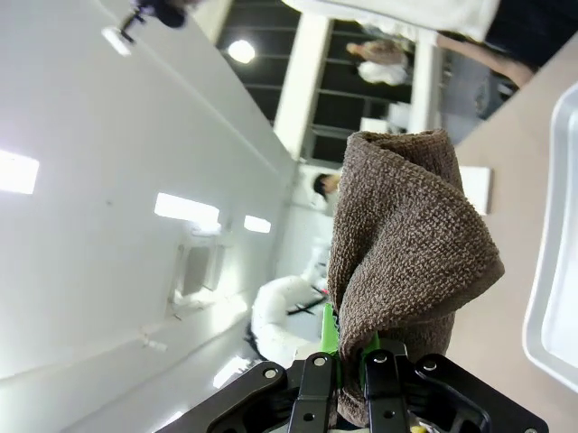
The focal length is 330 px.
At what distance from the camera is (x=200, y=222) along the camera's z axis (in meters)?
3.174

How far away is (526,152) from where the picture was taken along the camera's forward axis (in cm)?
45.5

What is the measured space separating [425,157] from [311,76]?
683.5 cm

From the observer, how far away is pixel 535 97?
0.423m

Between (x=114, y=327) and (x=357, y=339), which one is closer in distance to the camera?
(x=357, y=339)

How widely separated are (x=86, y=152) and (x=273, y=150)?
138.14 inches

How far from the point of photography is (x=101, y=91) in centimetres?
165.1

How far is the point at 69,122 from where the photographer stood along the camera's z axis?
148.7 centimetres

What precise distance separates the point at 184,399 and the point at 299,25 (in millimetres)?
7124

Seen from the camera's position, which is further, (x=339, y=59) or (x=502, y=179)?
(x=339, y=59)

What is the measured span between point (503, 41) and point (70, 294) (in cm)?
226.7

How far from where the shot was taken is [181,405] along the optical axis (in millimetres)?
3286

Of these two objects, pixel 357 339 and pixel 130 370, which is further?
pixel 130 370

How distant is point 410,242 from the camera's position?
0.099 metres

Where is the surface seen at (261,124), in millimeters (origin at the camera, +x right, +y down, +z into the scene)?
(-300, -1376, 4265)

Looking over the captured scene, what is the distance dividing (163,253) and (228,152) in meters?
1.395

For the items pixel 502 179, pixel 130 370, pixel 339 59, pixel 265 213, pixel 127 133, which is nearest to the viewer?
pixel 502 179

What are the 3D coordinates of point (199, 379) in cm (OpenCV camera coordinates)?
(-104.5, 188.5, 368.4)

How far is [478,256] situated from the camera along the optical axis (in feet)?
0.291

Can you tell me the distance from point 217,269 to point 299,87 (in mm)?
4344

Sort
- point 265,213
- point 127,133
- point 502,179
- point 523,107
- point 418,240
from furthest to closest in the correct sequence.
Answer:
point 265,213, point 127,133, point 502,179, point 523,107, point 418,240

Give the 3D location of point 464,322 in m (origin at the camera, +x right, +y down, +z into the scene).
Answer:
(0.385, 0.204, 0.610)

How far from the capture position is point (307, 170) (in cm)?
631.2
